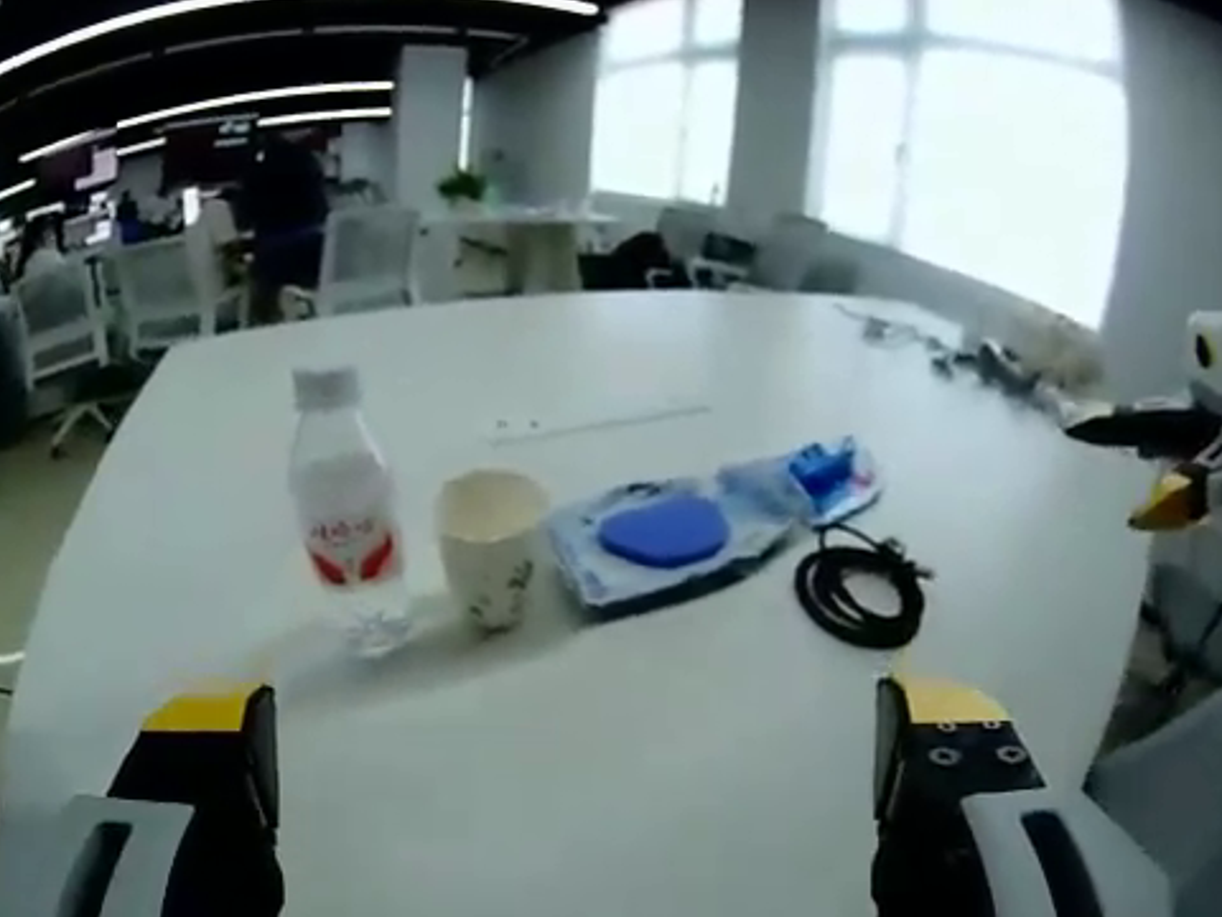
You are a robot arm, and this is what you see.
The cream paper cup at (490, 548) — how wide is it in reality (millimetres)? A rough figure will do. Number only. 54
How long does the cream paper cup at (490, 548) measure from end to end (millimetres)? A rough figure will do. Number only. 101
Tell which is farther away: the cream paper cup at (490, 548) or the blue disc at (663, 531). blue disc
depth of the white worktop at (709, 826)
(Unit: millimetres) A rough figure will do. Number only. 213
